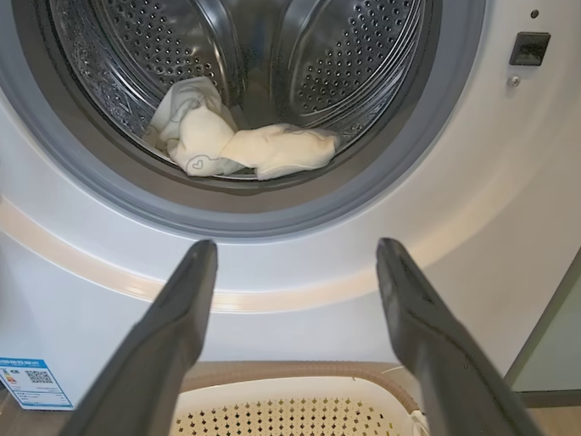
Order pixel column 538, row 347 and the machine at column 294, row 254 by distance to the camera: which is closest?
The machine at column 294, row 254
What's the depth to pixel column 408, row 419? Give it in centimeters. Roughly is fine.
Approximately 42 cm
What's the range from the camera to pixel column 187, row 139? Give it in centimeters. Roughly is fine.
Approximately 39 cm
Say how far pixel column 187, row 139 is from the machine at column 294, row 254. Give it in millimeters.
Approximately 146 mm
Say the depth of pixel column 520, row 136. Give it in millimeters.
Approximately 297 mm
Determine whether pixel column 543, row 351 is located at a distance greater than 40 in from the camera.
No
